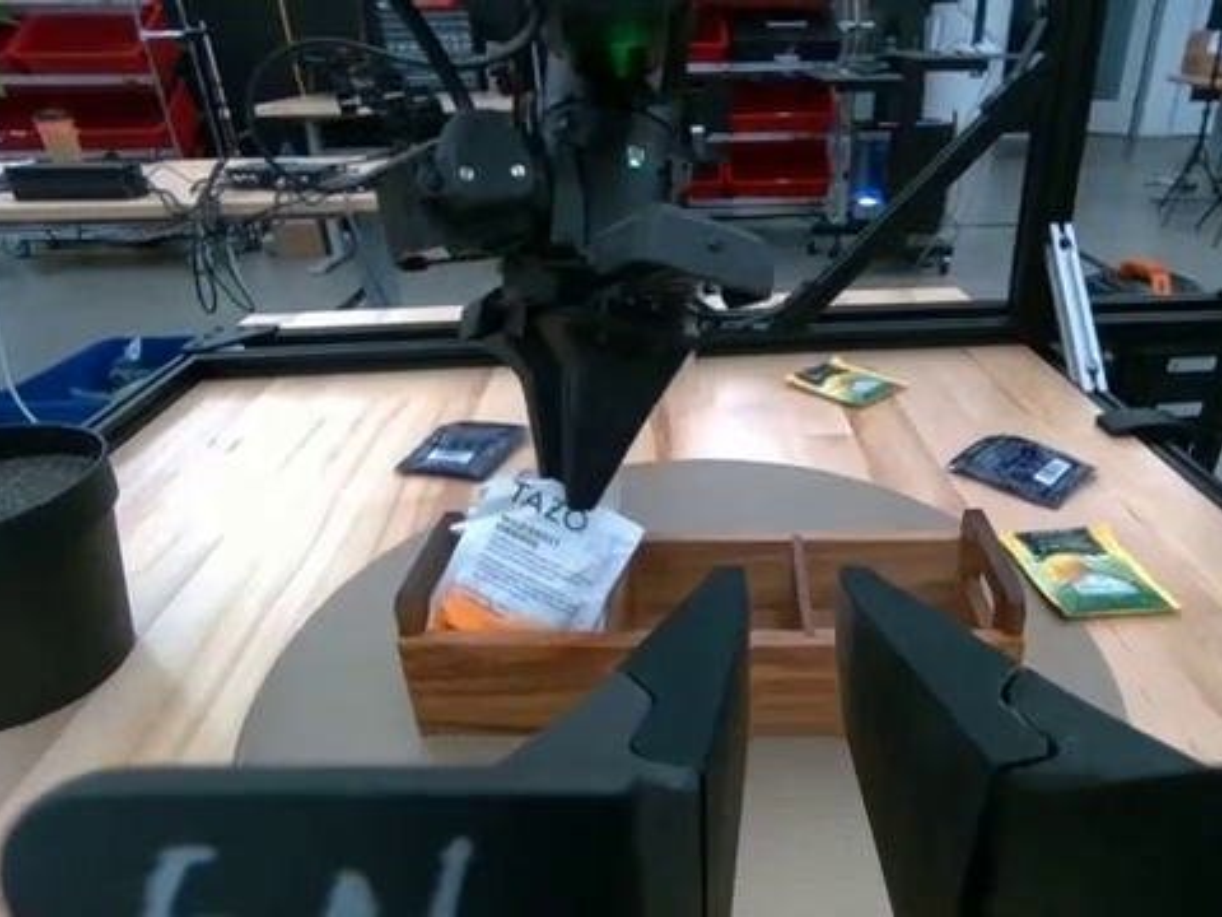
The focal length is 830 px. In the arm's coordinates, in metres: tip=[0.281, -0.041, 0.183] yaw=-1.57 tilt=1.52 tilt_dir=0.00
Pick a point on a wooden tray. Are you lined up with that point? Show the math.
Wooden tray: pixel (500, 678)
Where the gripper would land if lowered straight down: below the picture
Error right in the picture ≈ -0.096 m
Error up in the picture ≈ 0.171 m
Picture right, in the arm's axes = (cos(yaw), sin(yaw)) = (cos(-1.57), sin(-1.57)) = (0.001, -1.000)
Picture up, in the arm's axes = (-sin(yaw), cos(yaw)) = (1.000, 0.001)
Move = error right · picture right + error up · picture up = -0.096 · (0.001, -1.000) + 0.171 · (1.000, 0.001) = (0.171, 0.096) m
Goal = tip + move = (0.281, -0.041) + (0.171, 0.096) = (0.452, 0.055) m
Distance to move = √(0.171² + 0.096²) = 0.196 m
Lined up (within 0.02 m)? 0.196 ≥ 0.02, so no
